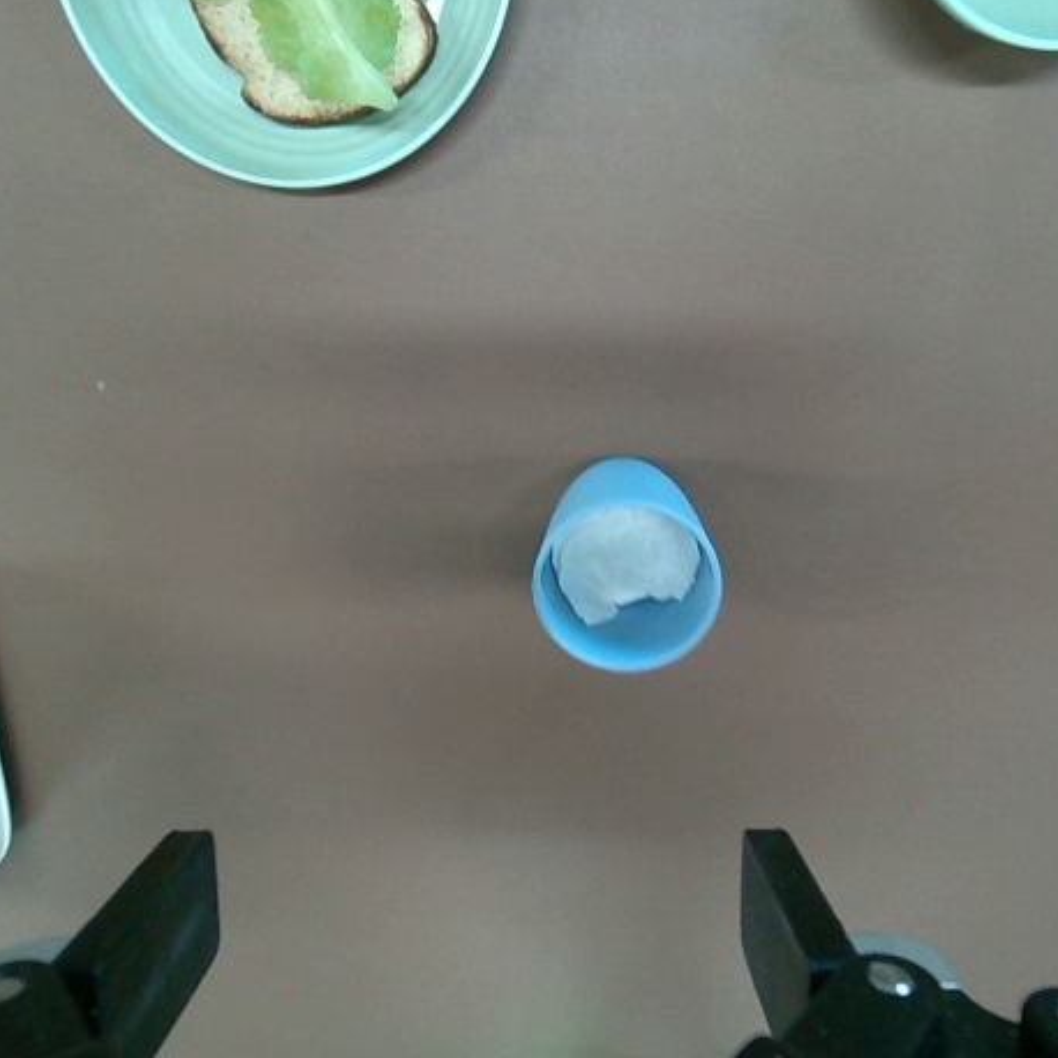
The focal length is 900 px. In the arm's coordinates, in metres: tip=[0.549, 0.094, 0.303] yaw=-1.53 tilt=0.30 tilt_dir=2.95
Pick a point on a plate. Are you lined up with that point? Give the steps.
Plate: pixel (128, 8)
Where the gripper would land: (561, 404)
Offset right in the picture ≈ -0.192 m
Offset up in the picture ≈ 0.184 m
Picture right, in the arm's axes = (cos(yaw), sin(yaw)) = (cos(-1.53), sin(-1.53)) = (0.041, -0.999)
Picture up, in the arm's axes = (-sin(yaw), cos(yaw)) = (0.999, 0.041)
Move = offset right * picture right + offset up * picture up = -0.192 * (0.041, -0.999) + 0.184 * (0.999, 0.041) = (0.176, 0.199) m
Target = tip + move = (0.549, 0.094) + (0.176, 0.199) = (0.725, 0.293) m
Distance to move = sqrt(0.176^2 + 0.199^2) = 0.266 m
Lined up (within 0.02 m)? 0.266 >= 0.02, so no
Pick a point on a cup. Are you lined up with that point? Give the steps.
Cup: pixel (652, 631)
Where the gripper would land: (561, 404)
Offset right in the picture ≈ 0.045 m
Offset up in the picture ≈ -0.087 m
Picture right, in the arm's axes = (cos(yaw), sin(yaw)) = (cos(-1.53), sin(-1.53)) = (0.041, -0.999)
Picture up, in the arm's axes = (-sin(yaw), cos(yaw)) = (0.999, 0.041)
Move = offset right * picture right + offset up * picture up = 0.045 * (0.041, -0.999) + (-0.087) * (0.999, 0.041) = (-0.085, -0.049) m
Target = tip + move = (0.549, 0.094) + (-0.085, -0.049) = (0.464, 0.045) m
Distance to move = sqrt((-0.085)^2 + (-0.049)^2) = 0.098 m
Lined up (within 0.02 m)? 0.098 >= 0.02, so no
